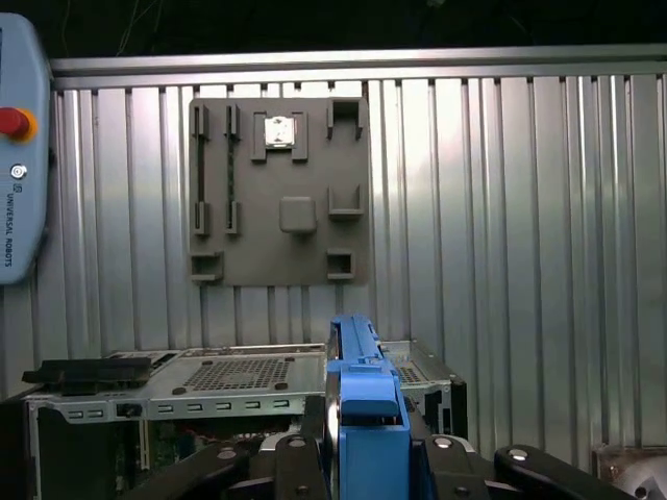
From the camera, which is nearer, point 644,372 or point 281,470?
point 281,470

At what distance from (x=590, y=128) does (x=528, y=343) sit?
26.9cm

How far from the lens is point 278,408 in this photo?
0.311 m

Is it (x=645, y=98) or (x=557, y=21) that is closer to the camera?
(x=645, y=98)

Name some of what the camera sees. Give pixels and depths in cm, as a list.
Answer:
- teach pendant (21, 156): 44.0 cm

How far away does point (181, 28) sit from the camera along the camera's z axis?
4.250 feet

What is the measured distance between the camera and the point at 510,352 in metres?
0.489

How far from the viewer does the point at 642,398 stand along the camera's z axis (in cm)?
49.3

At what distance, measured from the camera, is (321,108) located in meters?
0.474

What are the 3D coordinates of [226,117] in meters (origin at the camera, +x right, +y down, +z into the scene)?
(-0.117, -0.151, 0.449)

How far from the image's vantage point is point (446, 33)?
1.313m

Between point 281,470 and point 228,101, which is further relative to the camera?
point 228,101

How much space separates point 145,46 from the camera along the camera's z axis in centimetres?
129.6

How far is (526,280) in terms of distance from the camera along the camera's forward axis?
48.9 centimetres

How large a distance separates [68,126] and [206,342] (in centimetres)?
29.8

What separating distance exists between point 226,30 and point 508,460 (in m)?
1.465

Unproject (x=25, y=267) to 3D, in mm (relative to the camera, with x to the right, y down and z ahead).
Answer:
(-337, 13, 446)

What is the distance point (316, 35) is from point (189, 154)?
101.3 cm
